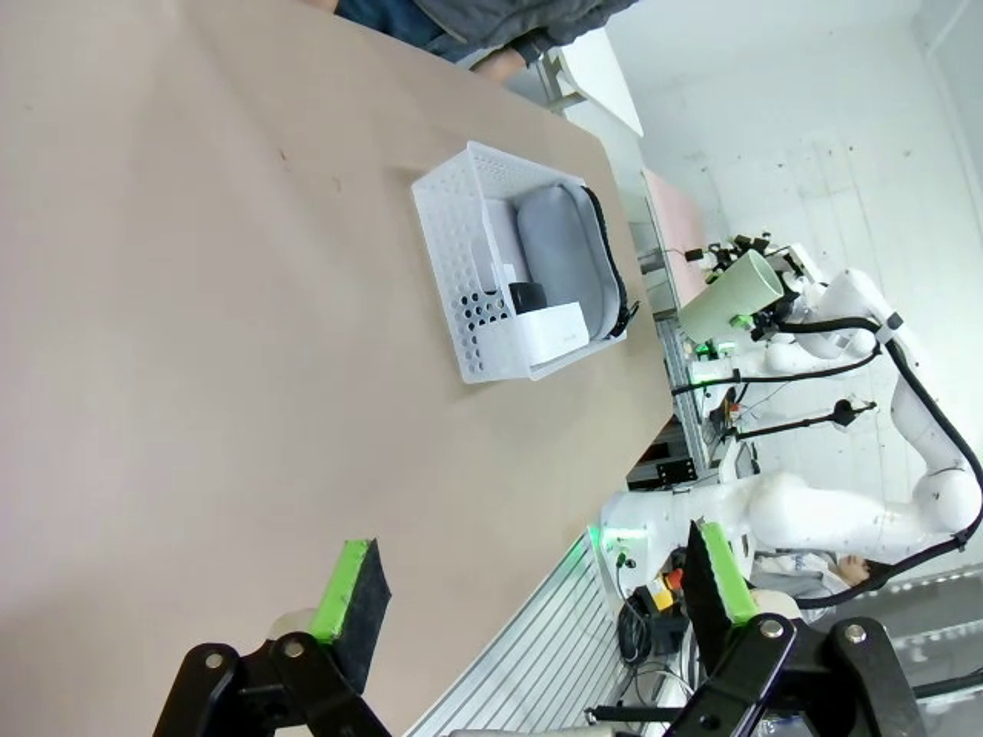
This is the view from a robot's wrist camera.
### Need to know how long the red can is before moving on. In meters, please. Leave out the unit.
not in this picture

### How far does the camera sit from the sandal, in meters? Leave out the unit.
not in view

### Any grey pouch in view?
yes

